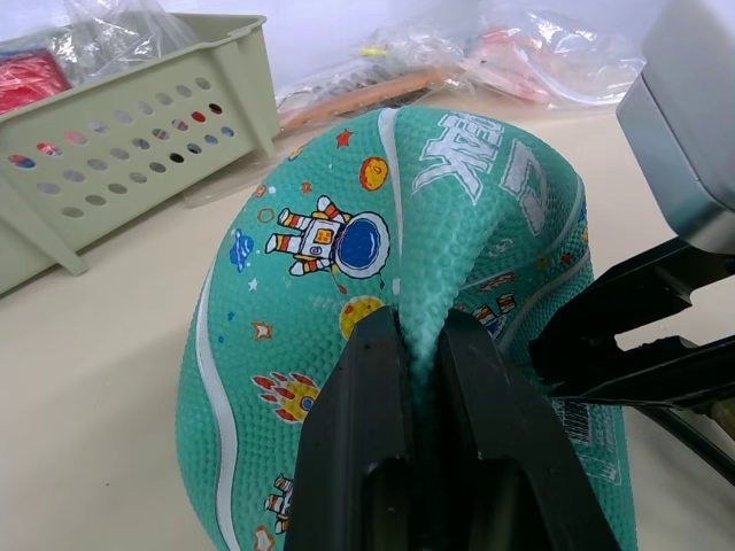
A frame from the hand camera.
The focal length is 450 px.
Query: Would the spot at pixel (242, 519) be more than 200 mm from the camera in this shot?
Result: No
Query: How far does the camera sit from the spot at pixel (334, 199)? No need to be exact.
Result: 123 mm
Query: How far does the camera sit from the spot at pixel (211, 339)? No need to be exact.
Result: 129 mm
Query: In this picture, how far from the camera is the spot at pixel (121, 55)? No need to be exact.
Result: 390 mm
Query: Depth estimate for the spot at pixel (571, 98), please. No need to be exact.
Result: 475 mm
